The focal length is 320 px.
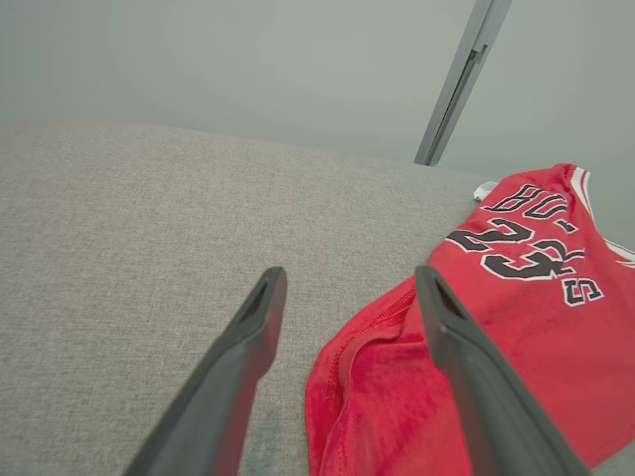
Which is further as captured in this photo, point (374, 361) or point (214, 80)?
point (214, 80)

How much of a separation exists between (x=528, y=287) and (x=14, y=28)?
82.2 cm

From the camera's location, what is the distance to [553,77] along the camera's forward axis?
0.631 metres

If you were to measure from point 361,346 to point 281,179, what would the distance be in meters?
0.209

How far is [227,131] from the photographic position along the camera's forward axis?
27.10 inches

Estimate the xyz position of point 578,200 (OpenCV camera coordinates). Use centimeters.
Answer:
(28.3, -4.2, 31.8)

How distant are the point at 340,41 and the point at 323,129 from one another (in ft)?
0.535

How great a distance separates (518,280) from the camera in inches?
7.97

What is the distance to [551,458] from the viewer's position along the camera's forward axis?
0.045m

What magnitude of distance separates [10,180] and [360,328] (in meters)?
0.299

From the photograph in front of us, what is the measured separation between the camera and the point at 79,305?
7.72 inches

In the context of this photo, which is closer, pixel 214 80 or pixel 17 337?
pixel 17 337

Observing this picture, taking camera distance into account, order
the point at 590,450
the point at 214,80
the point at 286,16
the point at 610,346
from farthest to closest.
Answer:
the point at 214,80 → the point at 286,16 → the point at 610,346 → the point at 590,450

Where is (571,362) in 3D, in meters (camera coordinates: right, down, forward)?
(0.173, 0.085, 0.195)

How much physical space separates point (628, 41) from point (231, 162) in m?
0.827

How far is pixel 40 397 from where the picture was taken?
0.518ft

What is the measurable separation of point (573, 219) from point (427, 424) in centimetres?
27.0

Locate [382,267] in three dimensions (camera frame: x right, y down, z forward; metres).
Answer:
(0.051, 0.023, 0.249)

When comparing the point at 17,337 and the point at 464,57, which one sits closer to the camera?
the point at 17,337

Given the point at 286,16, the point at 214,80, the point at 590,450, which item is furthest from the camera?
the point at 214,80

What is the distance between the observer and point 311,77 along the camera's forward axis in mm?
628

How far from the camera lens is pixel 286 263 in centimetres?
24.0

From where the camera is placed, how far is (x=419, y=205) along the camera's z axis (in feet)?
1.089
